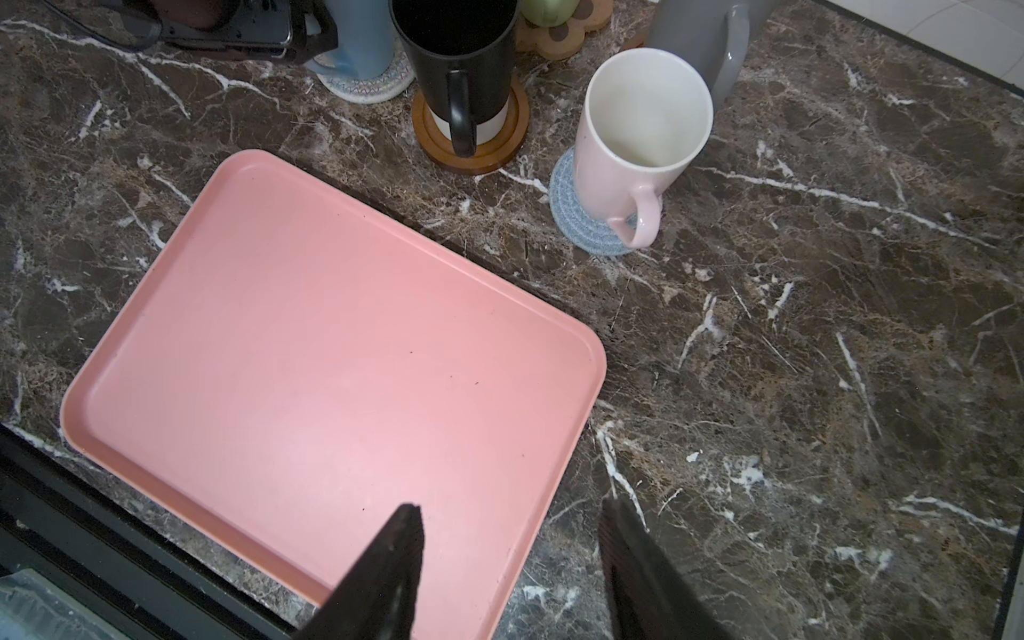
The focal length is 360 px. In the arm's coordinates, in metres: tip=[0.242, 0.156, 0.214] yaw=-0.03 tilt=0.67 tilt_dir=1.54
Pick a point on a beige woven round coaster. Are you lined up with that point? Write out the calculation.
Beige woven round coaster: pixel (365, 87)
Going straight down, the gripper lands at: (509, 437)
Error right in the picture ≈ -0.136 m
Error up in the picture ≈ 0.302 m
Picture right, in the arm's axes = (cos(yaw), sin(yaw)) = (cos(-0.03), sin(-0.03)) = (1.000, -0.030)
Picture up, in the arm's axes = (-sin(yaw), cos(yaw)) = (0.030, 1.000)
Move = error right * picture right + error up * picture up = -0.136 * (1.000, -0.030) + 0.302 * (0.030, 1.000) = (-0.127, 0.306) m
Goal = tip + move = (0.242, 0.156) + (-0.127, 0.306) = (0.115, 0.462) m
Length of the move = sqrt((-0.127)^2 + 0.306^2) = 0.331 m
Lined up (within 0.02 m)? 0.331 >= 0.02, so no
